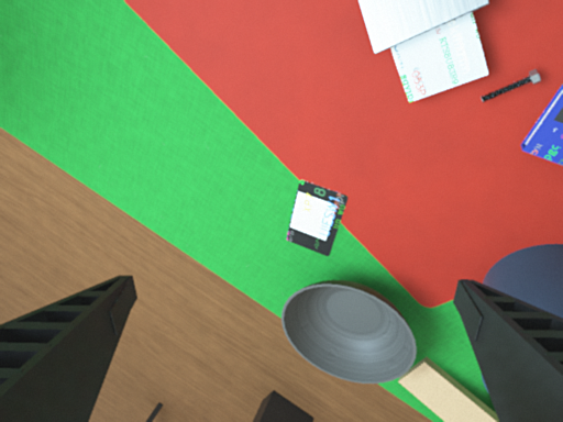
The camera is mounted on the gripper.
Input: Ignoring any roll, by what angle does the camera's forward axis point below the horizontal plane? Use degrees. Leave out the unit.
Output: 51
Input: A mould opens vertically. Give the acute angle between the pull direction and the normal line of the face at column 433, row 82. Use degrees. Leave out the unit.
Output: 0
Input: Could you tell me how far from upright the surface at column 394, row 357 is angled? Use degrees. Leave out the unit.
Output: 35
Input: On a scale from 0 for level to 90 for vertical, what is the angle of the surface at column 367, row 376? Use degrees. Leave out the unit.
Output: 63
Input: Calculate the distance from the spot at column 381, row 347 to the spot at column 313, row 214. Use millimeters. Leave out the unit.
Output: 189
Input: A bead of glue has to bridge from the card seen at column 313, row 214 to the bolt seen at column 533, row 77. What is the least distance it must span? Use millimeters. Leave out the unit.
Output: 148
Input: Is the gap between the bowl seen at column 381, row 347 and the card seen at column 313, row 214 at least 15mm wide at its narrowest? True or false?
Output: true
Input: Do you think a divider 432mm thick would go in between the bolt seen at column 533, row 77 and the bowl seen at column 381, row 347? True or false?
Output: false
